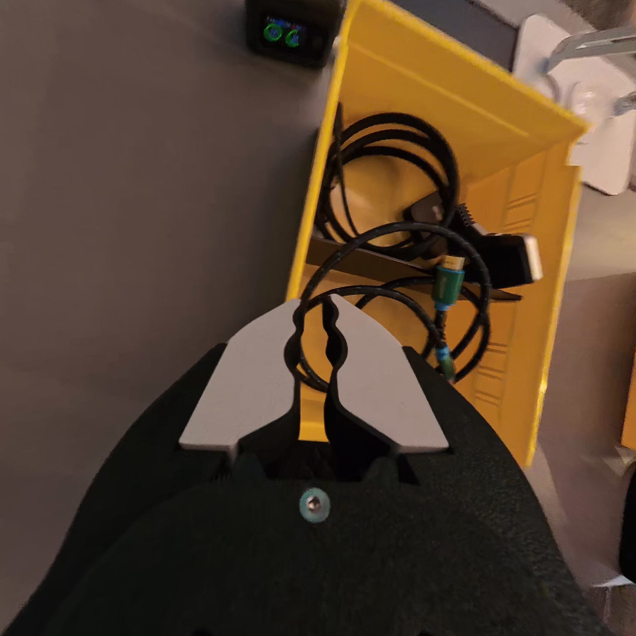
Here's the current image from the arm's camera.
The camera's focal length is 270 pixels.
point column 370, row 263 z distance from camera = 223 mm
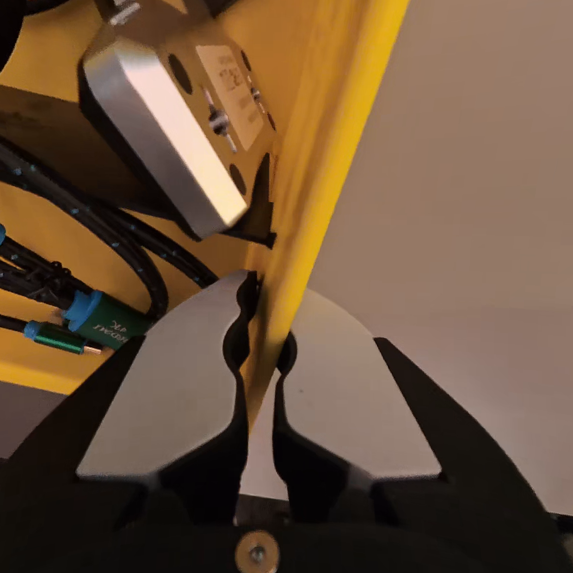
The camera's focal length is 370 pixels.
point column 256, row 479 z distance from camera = 353 mm
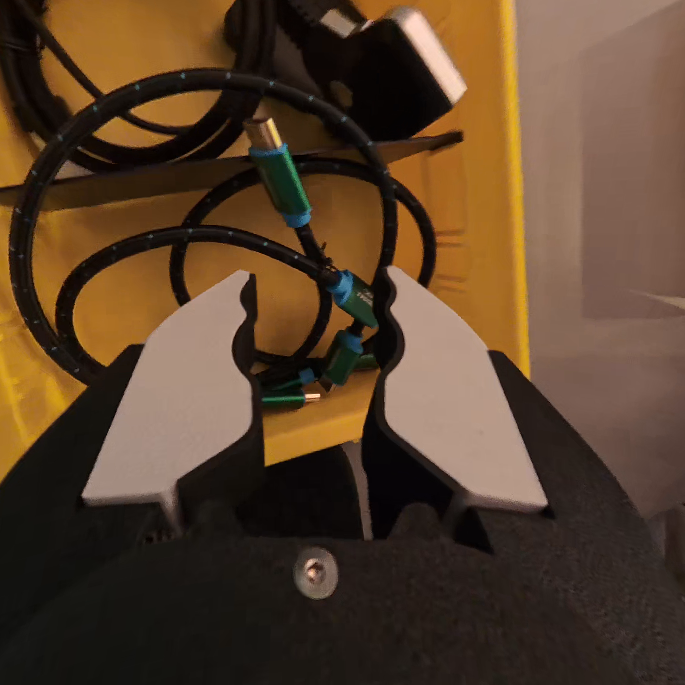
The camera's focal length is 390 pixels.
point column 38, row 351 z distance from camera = 159 mm
